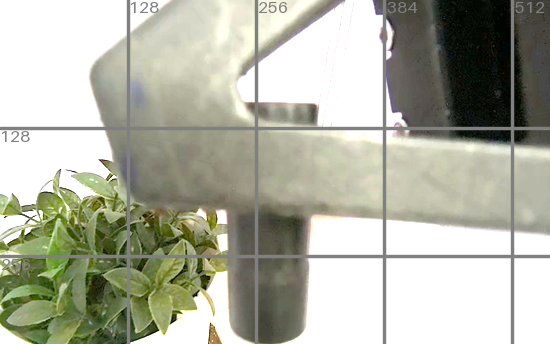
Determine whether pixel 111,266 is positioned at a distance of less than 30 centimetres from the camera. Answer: Yes
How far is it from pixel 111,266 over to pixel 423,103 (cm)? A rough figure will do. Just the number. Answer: 19
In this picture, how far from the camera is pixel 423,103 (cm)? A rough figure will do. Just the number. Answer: 8
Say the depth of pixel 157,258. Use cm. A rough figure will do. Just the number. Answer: 21
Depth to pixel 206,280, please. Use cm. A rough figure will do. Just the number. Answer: 22
